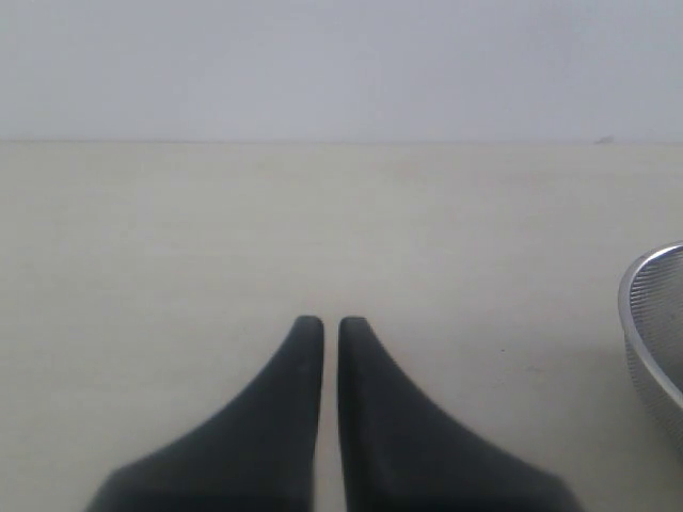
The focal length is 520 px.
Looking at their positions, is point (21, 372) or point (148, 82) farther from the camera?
point (148, 82)

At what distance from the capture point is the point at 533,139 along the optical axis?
687 millimetres

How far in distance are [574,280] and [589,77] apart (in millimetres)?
338

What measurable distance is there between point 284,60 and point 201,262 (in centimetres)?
29.1

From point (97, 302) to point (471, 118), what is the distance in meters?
0.482

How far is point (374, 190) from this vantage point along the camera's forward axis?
0.561 m

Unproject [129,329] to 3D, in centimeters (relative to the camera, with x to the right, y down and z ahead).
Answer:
(-15.4, 7.1, 38.8)

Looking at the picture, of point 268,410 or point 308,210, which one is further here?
point 308,210

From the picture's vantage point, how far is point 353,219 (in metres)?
0.512

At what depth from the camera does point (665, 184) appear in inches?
21.76

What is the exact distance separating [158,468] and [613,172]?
0.616 m

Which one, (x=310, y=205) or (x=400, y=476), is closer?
(x=400, y=476)

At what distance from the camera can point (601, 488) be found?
276 mm

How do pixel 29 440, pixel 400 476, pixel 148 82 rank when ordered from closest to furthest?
1. pixel 400 476
2. pixel 29 440
3. pixel 148 82

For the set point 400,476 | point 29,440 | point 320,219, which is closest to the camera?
point 400,476

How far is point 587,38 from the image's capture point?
620mm

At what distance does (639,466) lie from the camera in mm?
285

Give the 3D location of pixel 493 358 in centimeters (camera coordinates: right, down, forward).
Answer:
(10.3, 8.5, 35.4)

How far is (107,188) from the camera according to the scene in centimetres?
58.4

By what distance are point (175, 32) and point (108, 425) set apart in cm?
45.2

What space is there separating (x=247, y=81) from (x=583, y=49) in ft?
1.315

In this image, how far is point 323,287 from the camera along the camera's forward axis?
1.388 feet

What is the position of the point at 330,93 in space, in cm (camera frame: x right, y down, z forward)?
(-1.1, -17.2, 64.8)
